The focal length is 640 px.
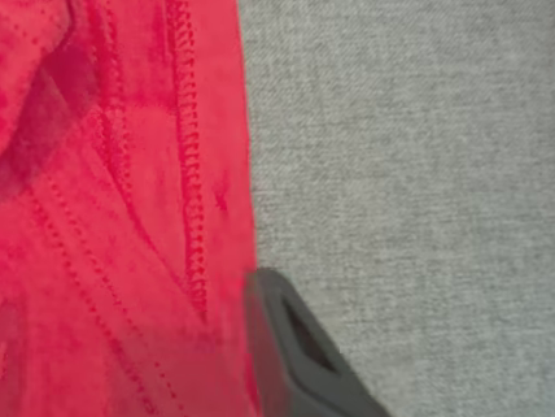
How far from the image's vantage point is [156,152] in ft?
0.457

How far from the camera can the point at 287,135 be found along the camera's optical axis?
0.152 meters

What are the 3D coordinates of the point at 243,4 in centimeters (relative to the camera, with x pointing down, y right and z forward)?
(-4.9, -0.9, 15.8)

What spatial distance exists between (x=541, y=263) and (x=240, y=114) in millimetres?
73

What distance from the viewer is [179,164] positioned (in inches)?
5.53

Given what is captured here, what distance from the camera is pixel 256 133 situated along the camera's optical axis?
0.493 ft

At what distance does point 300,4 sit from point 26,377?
0.107 metres

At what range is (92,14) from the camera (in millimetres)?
137

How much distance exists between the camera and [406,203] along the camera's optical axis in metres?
0.156

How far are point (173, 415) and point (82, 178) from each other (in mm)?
53

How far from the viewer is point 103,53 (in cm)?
13.7

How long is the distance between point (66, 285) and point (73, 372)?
1.8cm

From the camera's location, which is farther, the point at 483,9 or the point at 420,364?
the point at 483,9

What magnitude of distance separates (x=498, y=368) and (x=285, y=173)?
0.200ft

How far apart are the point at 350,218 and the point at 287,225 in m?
0.014

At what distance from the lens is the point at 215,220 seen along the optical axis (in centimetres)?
14.0

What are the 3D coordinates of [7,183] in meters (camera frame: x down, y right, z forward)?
(-0.006, -0.055, 0.125)

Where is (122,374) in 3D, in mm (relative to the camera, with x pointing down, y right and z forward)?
(34, -31, 127)

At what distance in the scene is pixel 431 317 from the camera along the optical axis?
0.497ft
